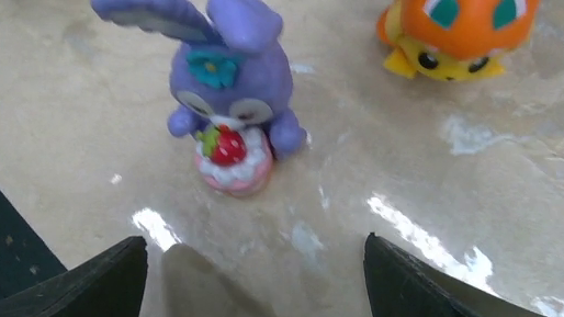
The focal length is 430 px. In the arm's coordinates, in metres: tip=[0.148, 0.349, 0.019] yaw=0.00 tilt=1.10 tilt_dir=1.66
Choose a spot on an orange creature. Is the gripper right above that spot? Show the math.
Orange creature: at (469, 8)
Going straight down, the gripper lands at: (259, 250)
Gap right in the picture ≈ 0.062 m
Gap up in the picture ≈ 0.053 m
Picture right, in the arm's axes = (cos(yaw), sin(yaw)) = (cos(0.00), sin(0.00)) = (1.000, 0.000)
Picture up, in the arm's axes = (-sin(yaw), cos(yaw)) = (0.000, 1.000)
Move = gap right × picture right + gap up × picture up = 0.062 × (1.000, 0.000) + 0.053 × (0.000, 1.000) = (0.062, 0.053) m
Target = tip + move = (0.148, 0.349) + (0.062, 0.053) = (0.210, 0.402) m
Distance to move = √(0.062² + 0.053²) = 0.082 m
Lined up (within 0.02 m)? 0.082 ≥ 0.02, so no
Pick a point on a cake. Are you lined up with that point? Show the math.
Cake: at (236, 173)
Going straight down, the gripper lands at: (259, 250)
Gap right in the picture ≈ -0.004 m
Gap up in the picture ≈ 0.023 m
Picture right, in the arm's axes = (cos(yaw), sin(yaw)) = (cos(0.00), sin(0.00)) = (1.000, 0.000)
Picture up, in the arm's axes = (-sin(yaw), cos(yaw)) = (0.000, 1.000)
Move = gap right × picture right + gap up × picture up = -0.004 × (1.000, 0.000) + 0.023 × (0.000, 1.000) = (-0.004, 0.023) m
Target = tip + move = (0.148, 0.349) + (-0.004, 0.023) = (0.144, 0.372) m
Distance to move = √((-0.004)² + 0.023²) = 0.023 m
Lined up (within 0.02 m)? 0.023 ≥ 0.02, so no
